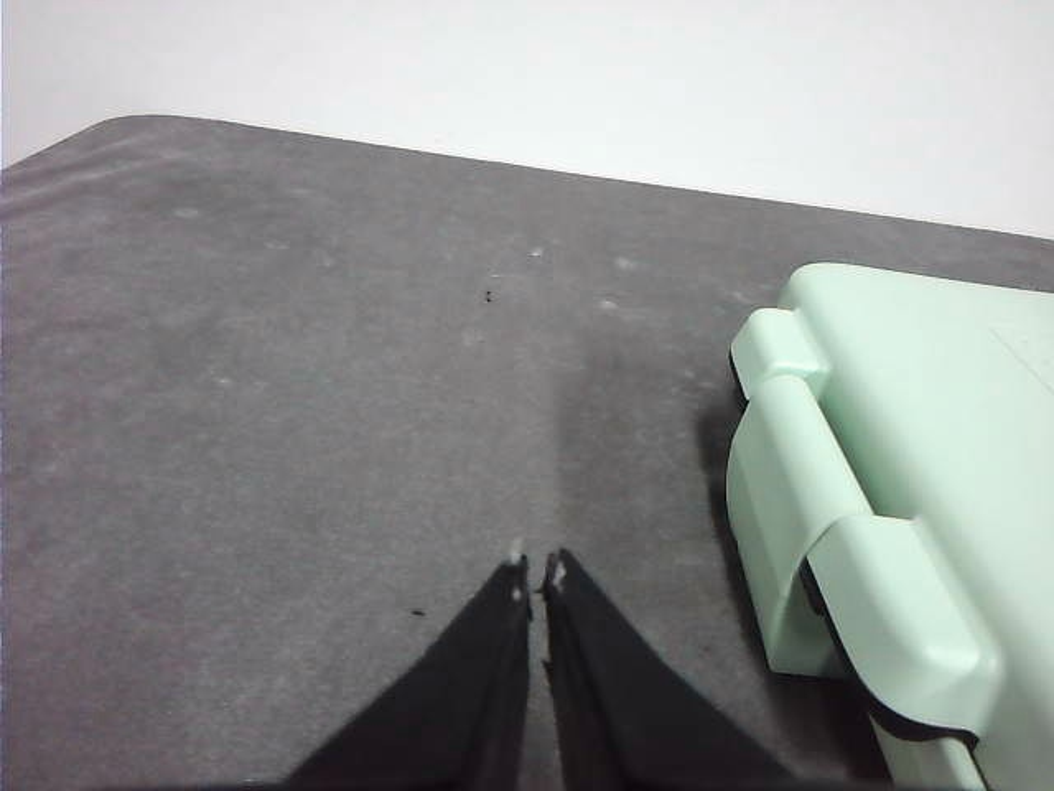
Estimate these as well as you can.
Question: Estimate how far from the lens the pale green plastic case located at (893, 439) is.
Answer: about 230 millimeters

